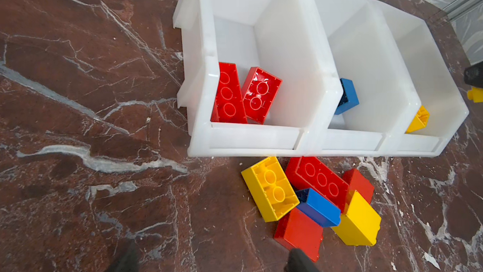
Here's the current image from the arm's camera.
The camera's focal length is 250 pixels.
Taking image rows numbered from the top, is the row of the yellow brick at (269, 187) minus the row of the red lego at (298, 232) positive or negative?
negative
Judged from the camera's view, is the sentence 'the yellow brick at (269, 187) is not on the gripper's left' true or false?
true
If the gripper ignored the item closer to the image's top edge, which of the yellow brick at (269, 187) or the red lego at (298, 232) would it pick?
the red lego
